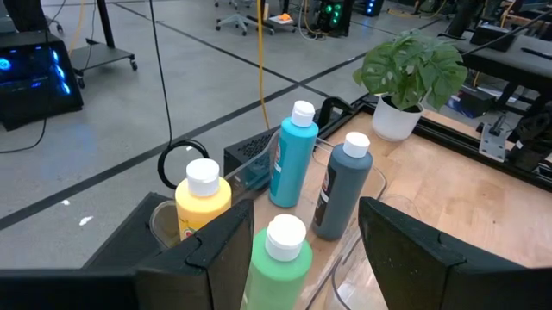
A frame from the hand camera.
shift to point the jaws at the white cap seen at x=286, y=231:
0.4 centimetres to the left and 6.2 centimetres down
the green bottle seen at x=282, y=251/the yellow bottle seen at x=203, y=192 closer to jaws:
The green bottle
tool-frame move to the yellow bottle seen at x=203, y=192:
7.4 centimetres to the left, 5.4 centimetres down and 11.6 centimetres forward
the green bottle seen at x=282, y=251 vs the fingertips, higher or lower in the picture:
Lower
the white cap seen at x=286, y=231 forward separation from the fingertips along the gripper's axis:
7.2 centimetres
